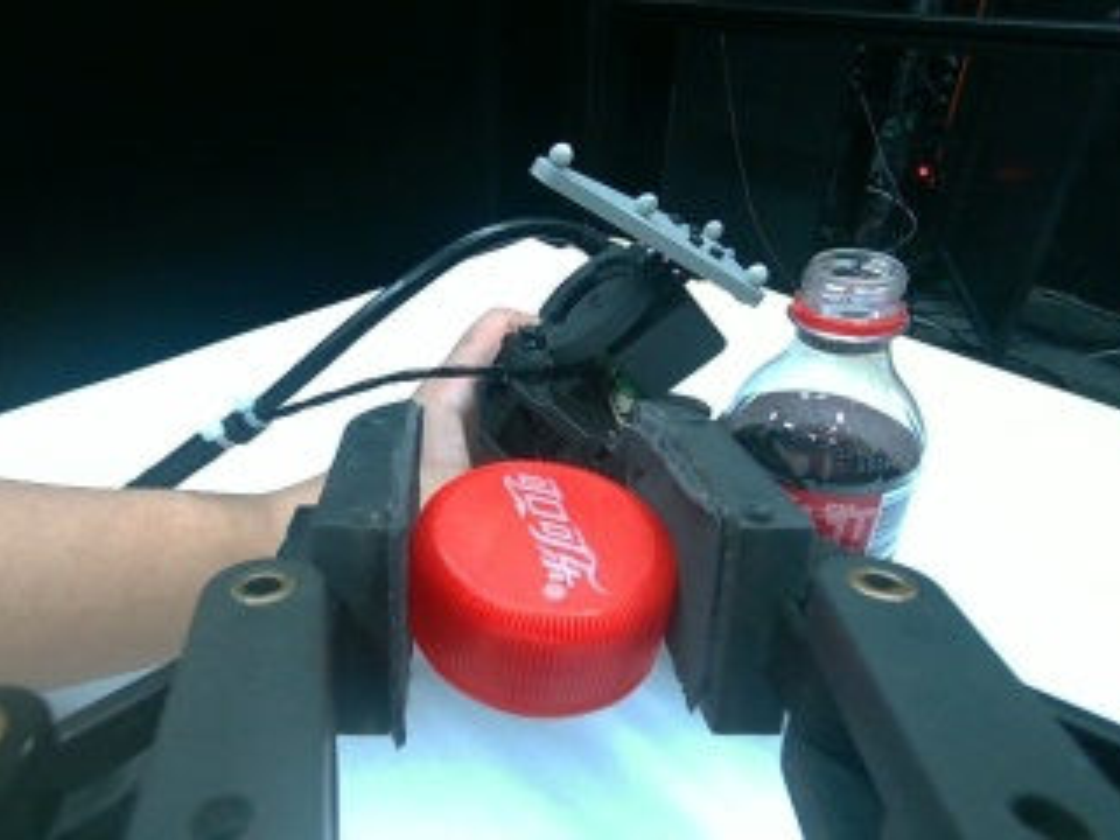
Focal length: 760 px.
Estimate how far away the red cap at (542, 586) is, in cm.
9.0
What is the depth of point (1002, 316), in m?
1.463
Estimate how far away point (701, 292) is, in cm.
57.8
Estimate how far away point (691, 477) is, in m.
0.084
